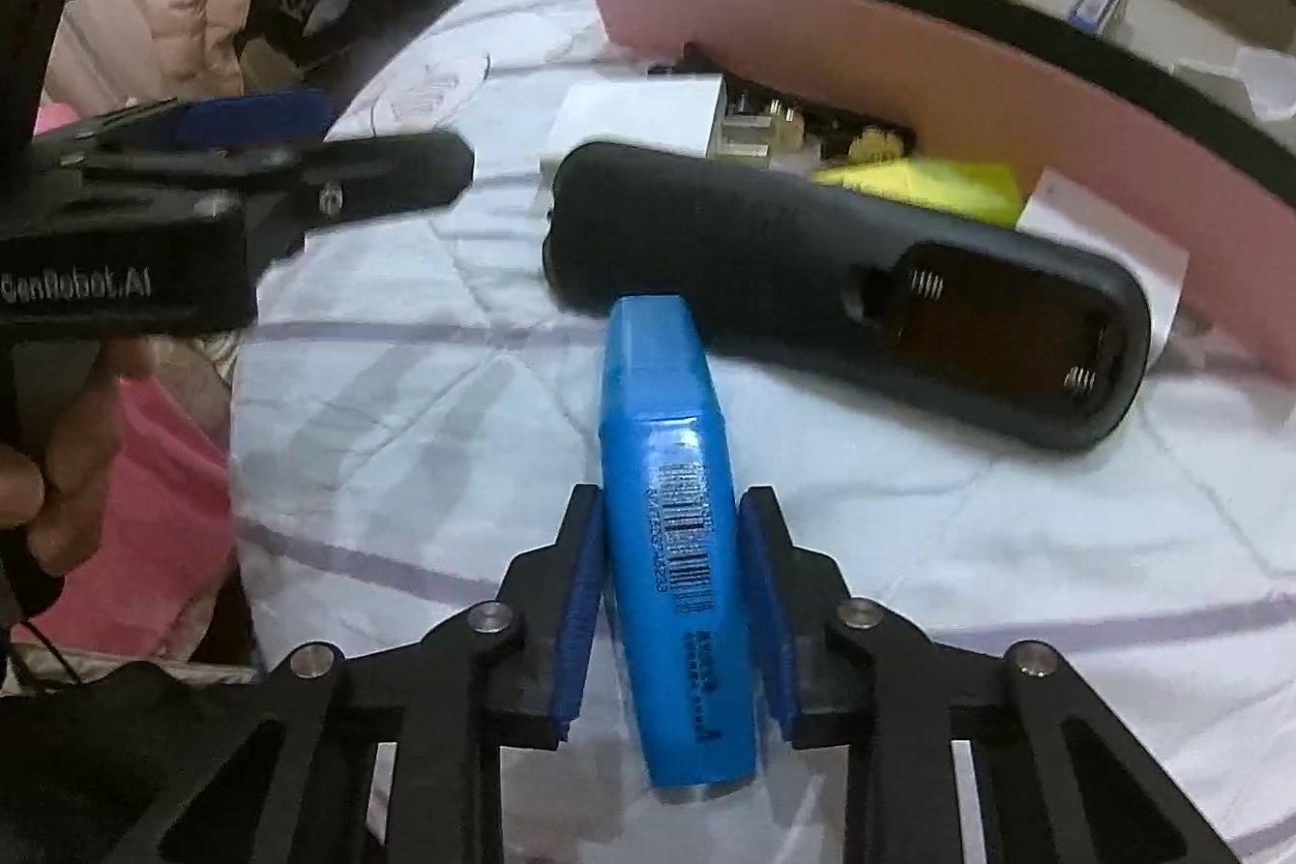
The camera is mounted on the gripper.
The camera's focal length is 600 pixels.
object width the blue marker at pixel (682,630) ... 2.2 cm
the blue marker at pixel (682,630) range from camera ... 9.6 cm
